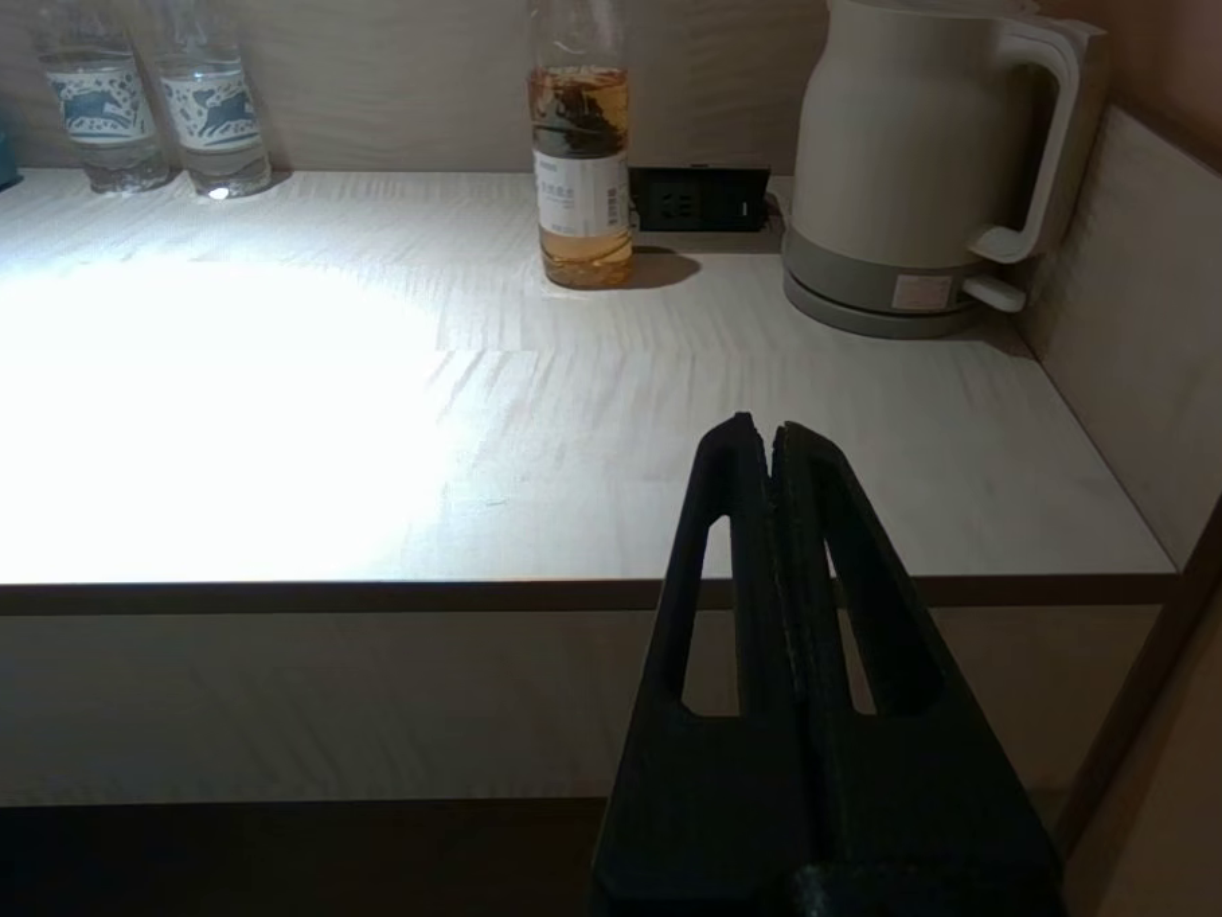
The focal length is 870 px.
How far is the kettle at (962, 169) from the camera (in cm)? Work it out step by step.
Physical size ≈ 16.7 cm
Endpoints: (798, 145), (1078, 186)
Apparent size = √((1078 - 798)² + (186 - 145)²) = 283 px
Distance from the camera = focal length · physical size / apparent size = 870 · 16.7 / 283 = 51.3 cm
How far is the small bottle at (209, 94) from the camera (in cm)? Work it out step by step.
Physical size ≈ 6.3 cm
Endpoints: (166, 106), (248, 84)
Apparent size = √((248 - 166)² + (106 - 84)²) = 85 px
Distance from the camera = focal length · physical size / apparent size = 870 · 6.3 / 85 = 64.5 cm
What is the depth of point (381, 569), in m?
0.38
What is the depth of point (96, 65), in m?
0.66
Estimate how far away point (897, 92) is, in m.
0.48
